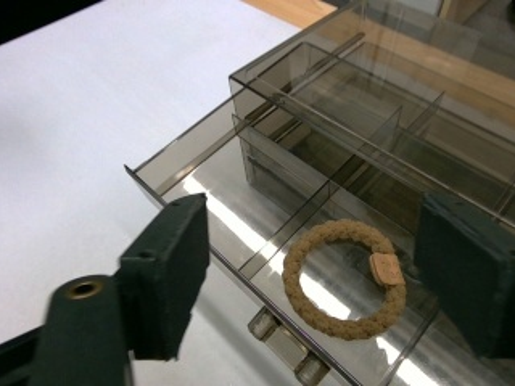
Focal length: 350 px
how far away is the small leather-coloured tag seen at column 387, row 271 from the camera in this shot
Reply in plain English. The camera is separated from the small leather-coloured tag seen at column 387, row 271 by 15.2 cm.
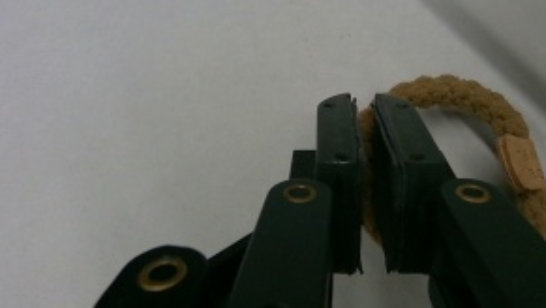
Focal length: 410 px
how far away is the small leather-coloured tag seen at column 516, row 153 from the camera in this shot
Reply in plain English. The camera is separated from the small leather-coloured tag seen at column 516, row 153 by 8.7 cm.
